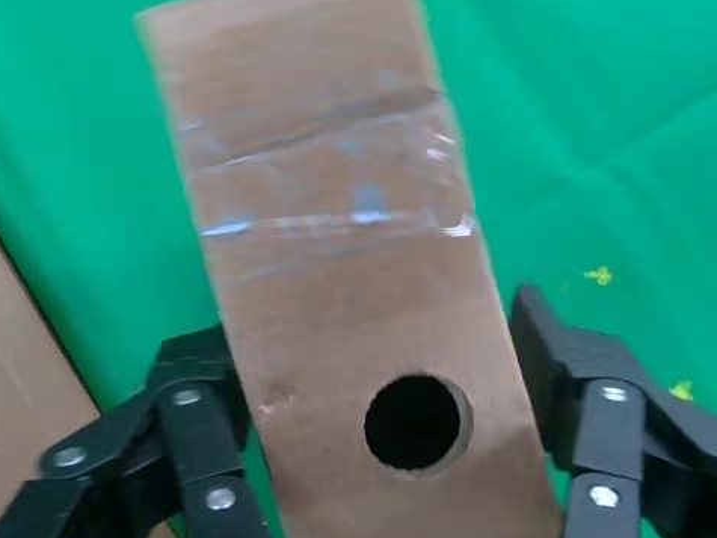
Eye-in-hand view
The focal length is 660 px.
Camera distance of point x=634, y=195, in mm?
377 mm
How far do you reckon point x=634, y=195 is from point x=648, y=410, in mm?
287 mm
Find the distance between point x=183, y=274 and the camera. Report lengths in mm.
359 mm
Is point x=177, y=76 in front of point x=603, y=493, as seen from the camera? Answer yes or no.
no
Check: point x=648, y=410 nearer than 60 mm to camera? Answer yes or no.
no
